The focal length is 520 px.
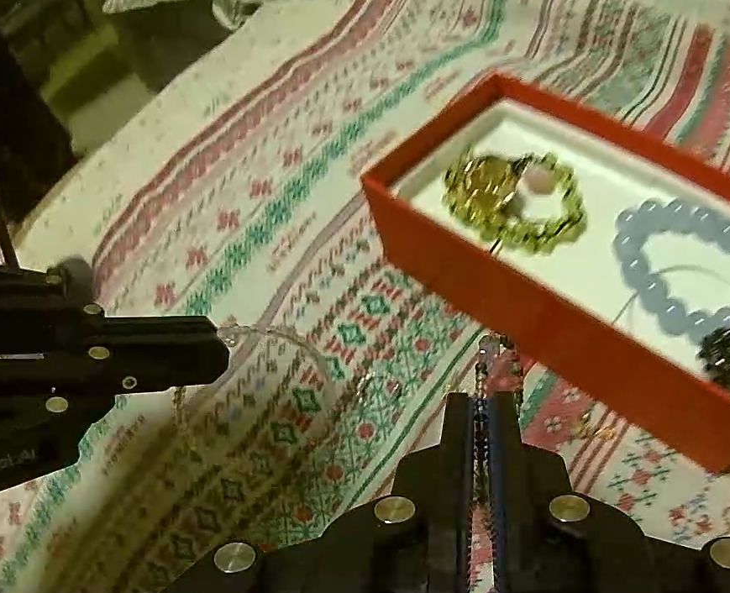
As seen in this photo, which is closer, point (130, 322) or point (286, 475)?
point (130, 322)

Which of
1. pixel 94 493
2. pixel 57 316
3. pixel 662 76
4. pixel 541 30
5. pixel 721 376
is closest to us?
pixel 721 376

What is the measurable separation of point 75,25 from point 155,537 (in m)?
2.611

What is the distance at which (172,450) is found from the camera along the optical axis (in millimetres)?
224

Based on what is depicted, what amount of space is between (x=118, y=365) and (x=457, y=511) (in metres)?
0.111

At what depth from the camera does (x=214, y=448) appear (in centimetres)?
22.0

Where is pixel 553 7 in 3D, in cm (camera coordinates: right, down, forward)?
(12.6, -20.9, 31.3)

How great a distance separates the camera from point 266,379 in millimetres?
235

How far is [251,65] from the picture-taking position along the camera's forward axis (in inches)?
17.18

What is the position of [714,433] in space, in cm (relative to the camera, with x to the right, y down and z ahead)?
(11.1, 4.7, 13.7)

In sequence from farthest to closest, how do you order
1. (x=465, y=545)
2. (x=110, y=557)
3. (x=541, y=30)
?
(x=541, y=30), (x=110, y=557), (x=465, y=545)

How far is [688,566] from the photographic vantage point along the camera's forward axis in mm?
59

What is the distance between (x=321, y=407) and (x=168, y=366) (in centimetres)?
7.8

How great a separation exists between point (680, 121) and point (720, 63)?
7.0 cm

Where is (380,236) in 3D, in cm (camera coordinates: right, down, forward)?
(0.7, -2.7, 23.2)

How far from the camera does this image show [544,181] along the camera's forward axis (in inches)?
7.98

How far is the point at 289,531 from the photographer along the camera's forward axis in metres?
0.192

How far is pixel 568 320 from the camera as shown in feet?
0.519

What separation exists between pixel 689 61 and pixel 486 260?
0.792 ft

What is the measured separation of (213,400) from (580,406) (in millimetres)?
164

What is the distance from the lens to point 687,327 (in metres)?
0.153

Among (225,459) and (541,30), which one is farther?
(541,30)
